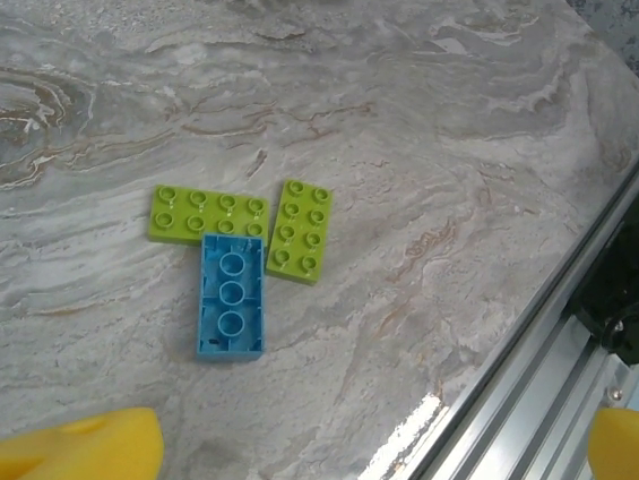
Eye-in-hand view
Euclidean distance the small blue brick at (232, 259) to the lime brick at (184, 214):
4.0 cm.
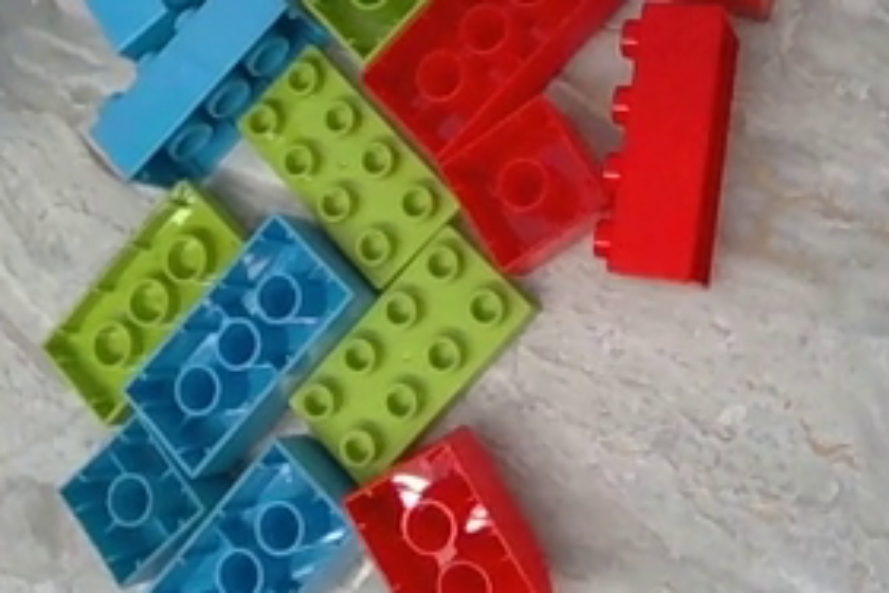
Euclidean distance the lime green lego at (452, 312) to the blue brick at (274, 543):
7.2 cm.
